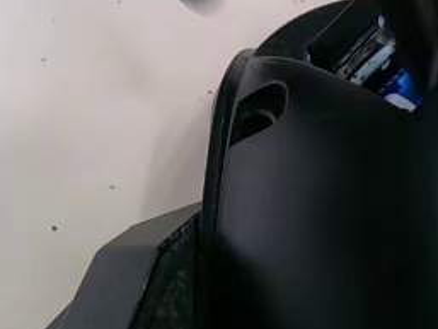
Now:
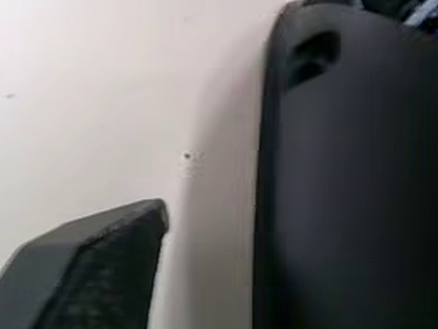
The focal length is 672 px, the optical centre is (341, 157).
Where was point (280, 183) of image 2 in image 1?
on the gripper
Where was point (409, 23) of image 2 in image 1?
moved
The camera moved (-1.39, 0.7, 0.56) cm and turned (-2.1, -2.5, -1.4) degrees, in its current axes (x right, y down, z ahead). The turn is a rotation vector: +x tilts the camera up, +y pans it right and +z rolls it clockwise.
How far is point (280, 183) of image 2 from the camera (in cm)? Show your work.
Match in image 1: it moves with the camera, so can't triangulate
Depth ≈ 9.3 cm
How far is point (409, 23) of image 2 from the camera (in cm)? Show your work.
Match in image 1: it moved, so can't triangulate
Depth ≈ 10.4 cm
